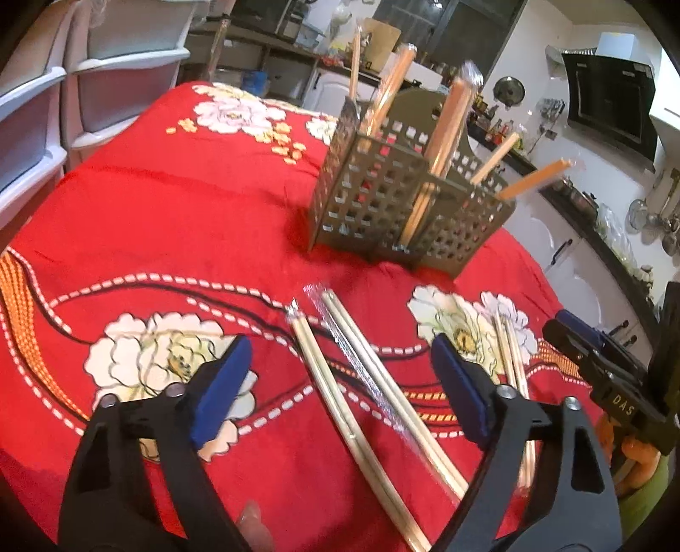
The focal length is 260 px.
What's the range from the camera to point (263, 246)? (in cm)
Approximately 19.7 centimeters.
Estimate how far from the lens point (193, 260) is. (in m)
0.162 meters, roughly.
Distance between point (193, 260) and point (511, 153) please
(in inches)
67.8 inches or so.
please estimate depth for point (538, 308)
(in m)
Somewhere near 0.318 meters.
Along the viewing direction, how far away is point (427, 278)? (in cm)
I'd say 25.2 centimeters.
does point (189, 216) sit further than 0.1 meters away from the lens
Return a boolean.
true
